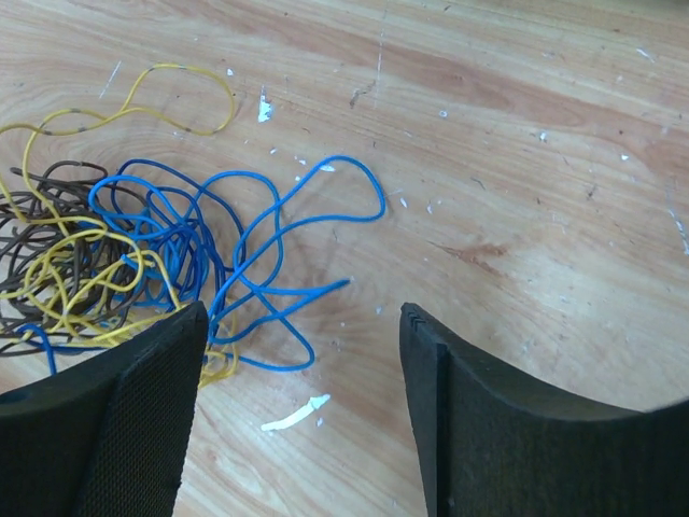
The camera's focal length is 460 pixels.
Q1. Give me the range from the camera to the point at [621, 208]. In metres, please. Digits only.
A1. 0.174

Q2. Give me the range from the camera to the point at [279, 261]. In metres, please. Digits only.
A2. 0.204

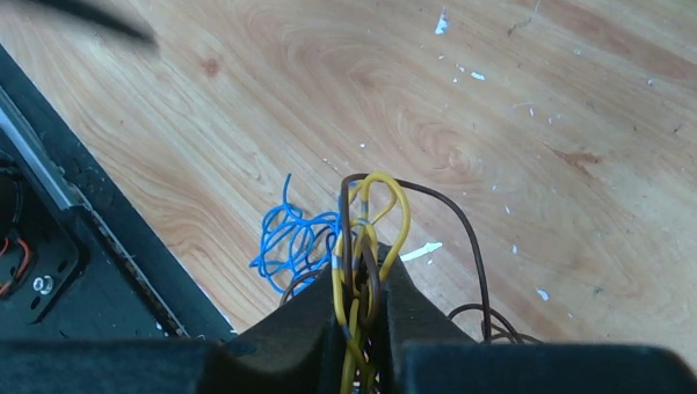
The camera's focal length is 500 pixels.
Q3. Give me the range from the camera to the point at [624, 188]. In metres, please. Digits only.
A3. 0.233

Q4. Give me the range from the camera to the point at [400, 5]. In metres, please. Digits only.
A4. 0.311

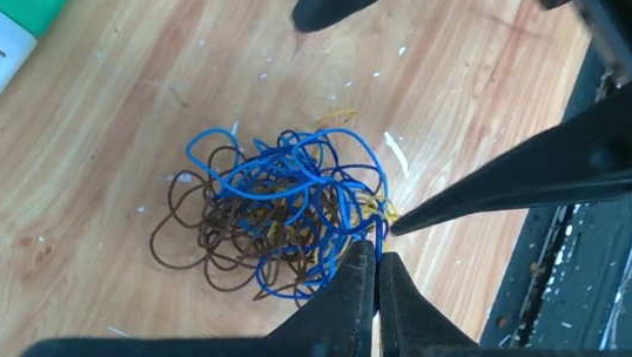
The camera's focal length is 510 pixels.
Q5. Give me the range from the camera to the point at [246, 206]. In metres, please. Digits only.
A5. 0.299

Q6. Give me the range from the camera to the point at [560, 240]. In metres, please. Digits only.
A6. 0.367

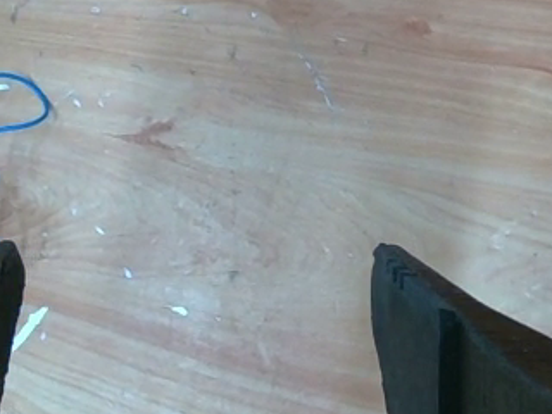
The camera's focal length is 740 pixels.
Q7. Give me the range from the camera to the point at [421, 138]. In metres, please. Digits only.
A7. 0.276

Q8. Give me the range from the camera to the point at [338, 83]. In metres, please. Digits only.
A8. 0.283

